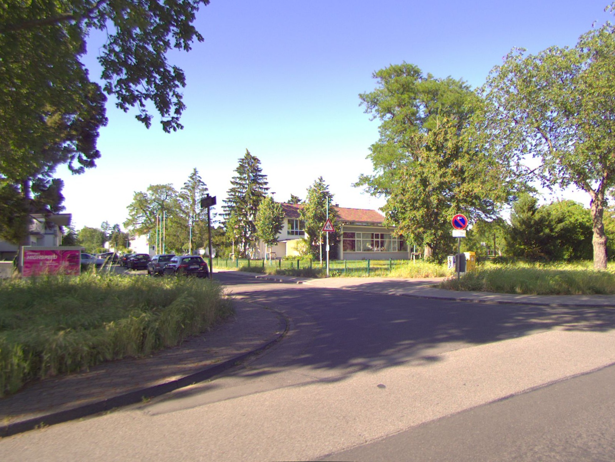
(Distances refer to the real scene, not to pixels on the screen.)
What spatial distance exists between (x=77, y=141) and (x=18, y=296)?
12834 millimetres

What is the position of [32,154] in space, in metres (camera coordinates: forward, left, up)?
(10.05, 7.15, 1.90)

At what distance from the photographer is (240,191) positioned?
65701mm

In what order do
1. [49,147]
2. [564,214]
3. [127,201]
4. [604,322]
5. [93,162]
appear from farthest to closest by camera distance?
[127,201] > [564,214] > [93,162] > [49,147] > [604,322]

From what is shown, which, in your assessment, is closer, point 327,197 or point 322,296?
point 322,296

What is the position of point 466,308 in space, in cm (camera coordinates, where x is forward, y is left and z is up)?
(938, -400, -186)

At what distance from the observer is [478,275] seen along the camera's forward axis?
14.1 m

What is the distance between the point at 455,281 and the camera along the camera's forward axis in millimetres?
14095

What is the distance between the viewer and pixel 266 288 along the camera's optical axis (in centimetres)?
1460

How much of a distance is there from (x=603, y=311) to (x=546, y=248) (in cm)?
2378

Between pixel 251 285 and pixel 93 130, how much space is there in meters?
10.3

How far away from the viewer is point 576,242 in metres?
30.6

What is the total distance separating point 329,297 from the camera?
1190cm

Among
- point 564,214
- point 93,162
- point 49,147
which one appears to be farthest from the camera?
point 564,214

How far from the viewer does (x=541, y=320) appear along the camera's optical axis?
762cm

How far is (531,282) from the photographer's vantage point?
42.5 feet

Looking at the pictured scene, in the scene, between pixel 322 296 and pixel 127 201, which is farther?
pixel 127 201

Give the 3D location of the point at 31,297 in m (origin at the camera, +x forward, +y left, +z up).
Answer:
(8.14, 5.83, -1.34)

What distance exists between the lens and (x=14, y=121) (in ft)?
31.2

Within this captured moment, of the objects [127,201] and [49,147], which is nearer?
[49,147]

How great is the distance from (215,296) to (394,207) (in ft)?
53.7

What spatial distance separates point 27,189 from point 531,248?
32.0 metres

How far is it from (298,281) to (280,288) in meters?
4.58
